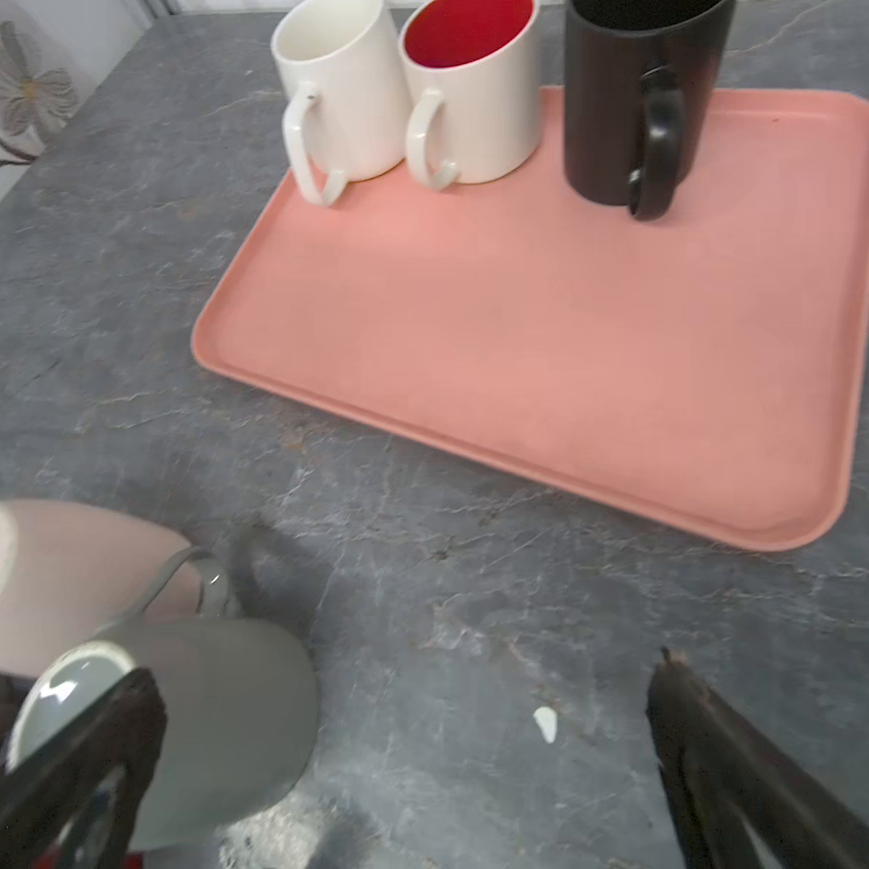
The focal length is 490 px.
Is the black mug in the direction the gripper goes when it moves left in the camera image? no
Pushing the pink tray at (639, 363) leftward: does that bring it nearer the image centre? yes
Compared with the right side of the image, does the left side show less or more of the black mug? less
